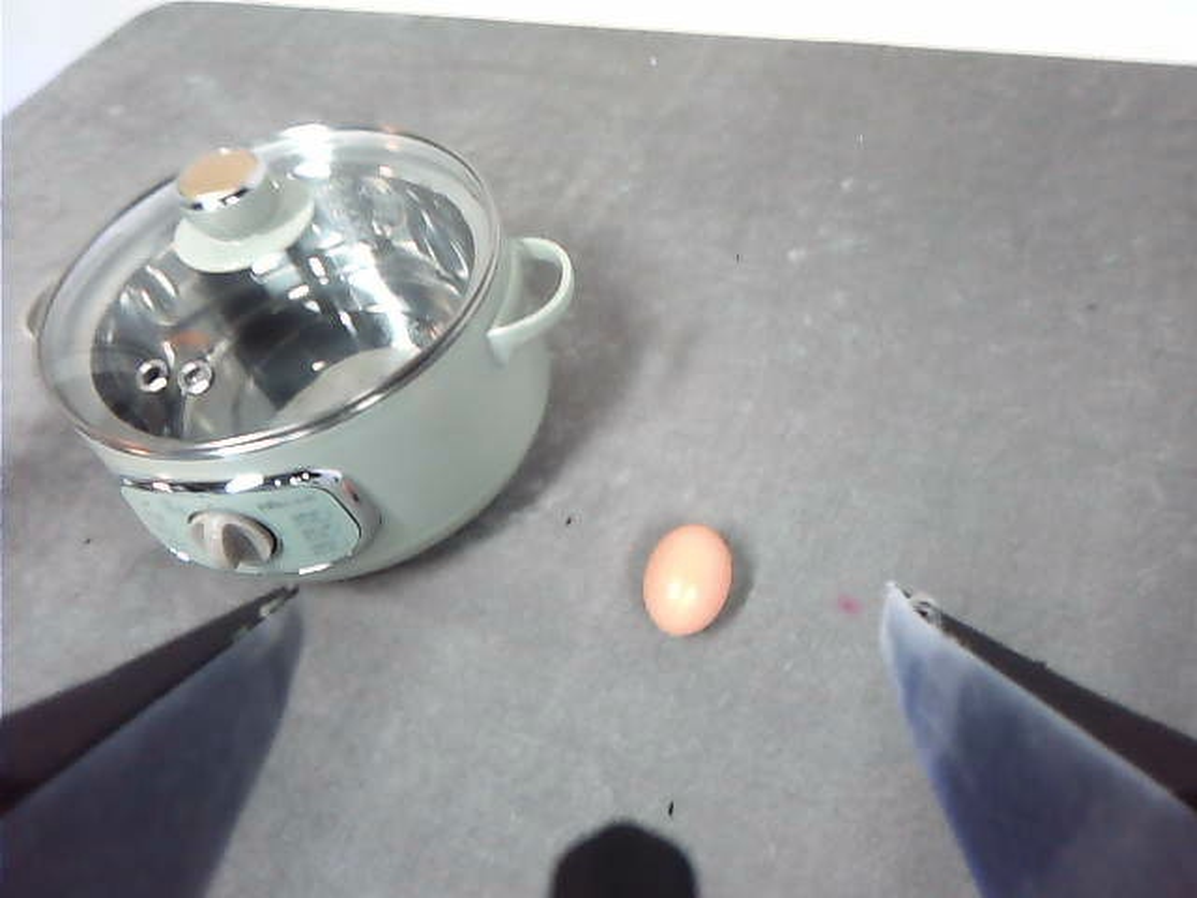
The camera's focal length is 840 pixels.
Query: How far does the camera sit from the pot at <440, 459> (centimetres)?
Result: 42.1cm.
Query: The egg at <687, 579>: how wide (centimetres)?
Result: 4.5cm.
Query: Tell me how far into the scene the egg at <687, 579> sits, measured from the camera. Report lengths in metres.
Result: 0.410m.
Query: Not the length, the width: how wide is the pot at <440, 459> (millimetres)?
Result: 224mm.
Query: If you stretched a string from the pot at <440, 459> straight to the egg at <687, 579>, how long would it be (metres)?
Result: 0.136m.
